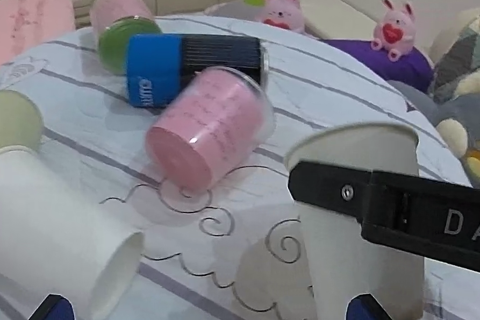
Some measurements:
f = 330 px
Query: Turn the image a quarter turn anticlockwise: which of the pink cup seen at [222, 116] or the white cup seen at [19, 218] is then nearer the right-hand edge?
Result: the white cup
Query: Is the claim 'the white cup seen at [19, 218] is nearer the camera than the pink cup seen at [222, 116]' false?
Result: no
Query: A person faces the camera. To push the white cup seen at [19, 218] toward the pink cup seen at [222, 116], which way should they slide it, their right or left?
Result: left
Query: With y growing downward, would a filter keeping objects whose y is smaller than the y of the pink cup seen at [222, 116] keep the white cup seen at [19, 218]?
Result: no
Query: Suppose a pointer is wrongly resting on the pink cup seen at [222, 116] instead of the white cup seen at [19, 218]. To fix it, should it slide left or right in the picture?
Result: left
